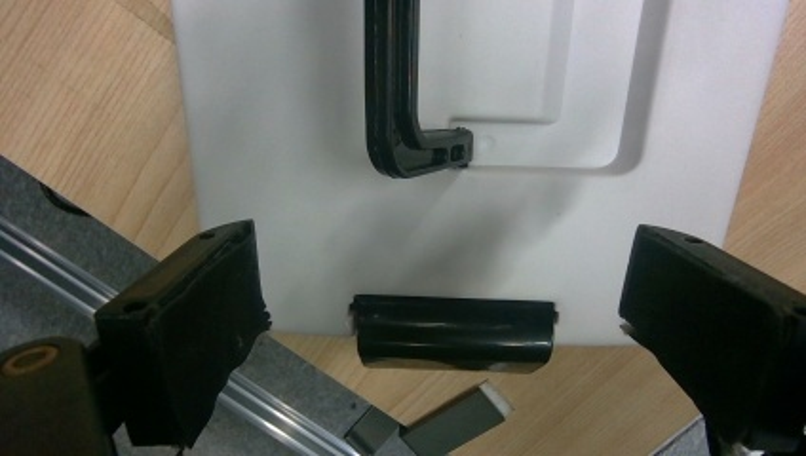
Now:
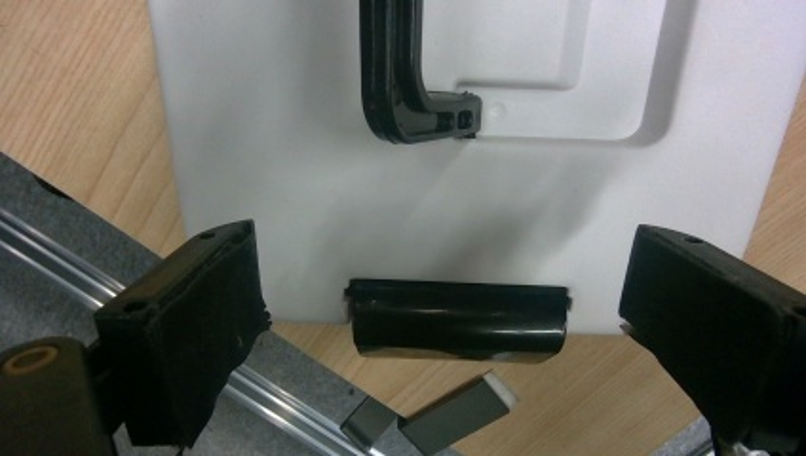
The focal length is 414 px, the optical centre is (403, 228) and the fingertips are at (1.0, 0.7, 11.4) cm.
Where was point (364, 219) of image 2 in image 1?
[367, 240]
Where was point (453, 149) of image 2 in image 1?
[447, 178]
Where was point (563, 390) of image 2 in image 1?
[556, 399]
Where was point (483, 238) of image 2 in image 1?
[476, 257]
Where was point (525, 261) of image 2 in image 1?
[514, 278]
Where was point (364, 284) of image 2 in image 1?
[367, 299]
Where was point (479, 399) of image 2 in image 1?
[476, 408]
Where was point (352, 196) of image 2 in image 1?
[356, 220]
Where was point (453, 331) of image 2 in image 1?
[450, 343]
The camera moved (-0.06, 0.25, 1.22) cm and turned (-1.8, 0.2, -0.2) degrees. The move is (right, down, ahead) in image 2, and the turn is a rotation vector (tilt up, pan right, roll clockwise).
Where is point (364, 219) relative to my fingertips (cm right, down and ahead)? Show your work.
Match in image 1: (367, 240)
Lens distortion: small
With the camera's turn undone = (367, 240) rotated by (1.8, -0.2, 0.2) degrees = (366, 227)
Disparity in y = 227 - 219 = 8 px, too small to triangulate
Estimated depth ≈ 12.4 cm
Right of the camera = (x - centre x) * depth / focal length = (364 - 403) * 12.4 / 414 = -1.2 cm
Down from the camera = (y - centre y) * depth / focal length = (219 - 228) * 12.4 / 414 = -0.3 cm
From the fingertips = (right, down, depth) - fingertips = (-1.2, -0.3, 12.4) - (1.0, 0.7, 11.4) = (-2.2, -1.0, 1.0) cm
Between the fingers? maybe
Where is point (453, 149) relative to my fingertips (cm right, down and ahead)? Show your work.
Match in image 1: (447, 178)
Lens distortion: small
With the camera's turn undone = (447, 178) rotated by (1.8, -0.2, 0.2) degrees = (446, 165)
Disparity in y = 165 - 149 = 16 px
Pixels from centre = 165 - 228 = -63 px
Depth = (focal length * move down - pixels from centre * move ahead) / disparity = (414 * 0.25 - (-63) * 1.22) / 16 = (103.5 - (-76.86)) / 16 = 180.36 / 16 = 11.3 cm
Right of the camera = (x - centre x) * depth / focal length = (453 - 403) * 11.3 / 414 = 1.4 cm
Down from the camera = (y - centre y) * depth / focal length = (149 - 228) * 11.3 / 414 = -2.2 cm
From the fingertips = (right, down, depth) - fingertips = (1.4, -2.2, 11.3) - (1.0, 0.7, 11.4) = (0.4, -2.9, -0.1) cm
Between the fingers? no
